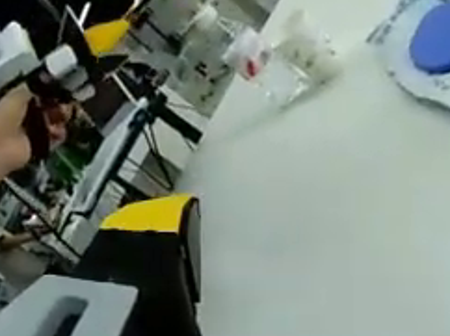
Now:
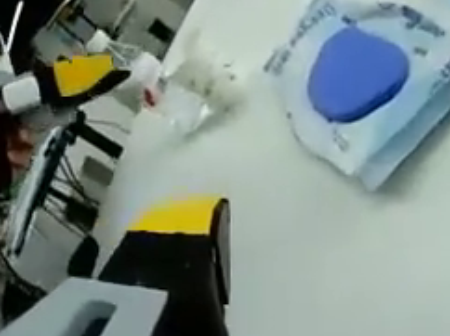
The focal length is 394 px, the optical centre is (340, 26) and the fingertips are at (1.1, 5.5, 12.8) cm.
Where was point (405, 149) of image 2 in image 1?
out of view
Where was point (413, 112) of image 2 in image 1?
out of view
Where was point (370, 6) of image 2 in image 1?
out of view
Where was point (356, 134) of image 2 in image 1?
out of view
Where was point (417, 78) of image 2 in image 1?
out of view
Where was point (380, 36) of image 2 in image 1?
out of view
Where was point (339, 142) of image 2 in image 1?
[440, 86]
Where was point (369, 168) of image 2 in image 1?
out of view
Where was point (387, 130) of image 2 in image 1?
out of view
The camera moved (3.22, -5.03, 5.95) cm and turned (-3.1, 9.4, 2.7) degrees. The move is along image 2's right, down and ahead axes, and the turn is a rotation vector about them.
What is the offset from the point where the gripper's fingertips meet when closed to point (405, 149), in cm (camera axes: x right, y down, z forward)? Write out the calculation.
In image 1: out of view, so can't triangulate
Depth: about 21.2 cm
Right of the camera: about 3.6 cm
Down from the camera: about 6.9 cm
Offset = (right, down, depth) - fingertips = (3.6, 6.9, 21.2) - (1.1, 5.5, 12.8) = (2.5, 1.4, 8.4) cm
Would closing now pinch that exact spot? no
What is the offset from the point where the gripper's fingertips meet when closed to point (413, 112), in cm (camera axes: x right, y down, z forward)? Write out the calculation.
In image 1: out of view, so can't triangulate
Depth: about 22.0 cm
Right of the camera: about 4.2 cm
Down from the camera: about 4.9 cm
Offset = (right, down, depth) - fingertips = (4.2, 4.9, 22.0) - (1.1, 5.5, 12.8) = (3.1, -0.6, 9.2) cm
Would closing now pinch that exact spot? no
